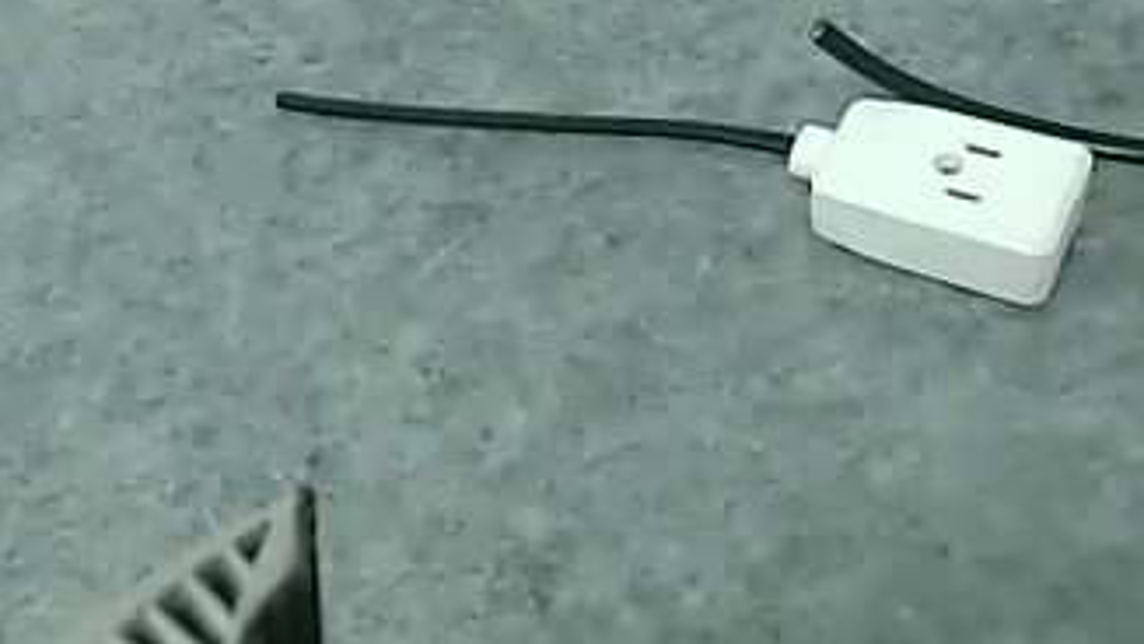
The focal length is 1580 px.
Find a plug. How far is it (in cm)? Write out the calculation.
Pixel: (939, 194)
Edges: (789, 158), (1070, 229)
Span in the image = √((1070 − 789)² + (229 − 158)²) = 290 px
True span ≈ 5.7 cm
Depth = focal length × true span ÷ span in the image = 1580 × 5.7 ÷ 290 = 31.1 cm
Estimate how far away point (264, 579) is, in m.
0.11
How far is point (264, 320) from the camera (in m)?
0.34
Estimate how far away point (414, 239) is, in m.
0.35
